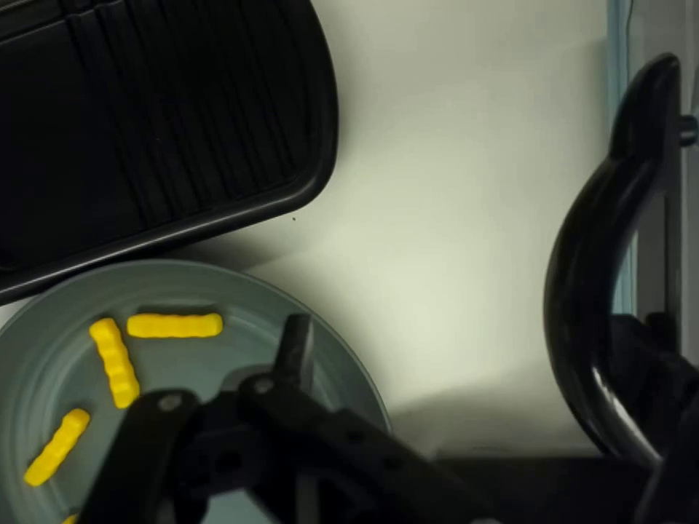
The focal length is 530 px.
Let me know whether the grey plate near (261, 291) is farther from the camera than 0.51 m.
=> no
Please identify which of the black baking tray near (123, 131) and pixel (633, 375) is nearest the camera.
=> pixel (633, 375)
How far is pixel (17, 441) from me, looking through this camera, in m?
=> roughly 0.328 m
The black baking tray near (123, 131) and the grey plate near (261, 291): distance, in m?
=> roughly 0.124 m
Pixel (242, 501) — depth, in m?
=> roughly 0.345 m
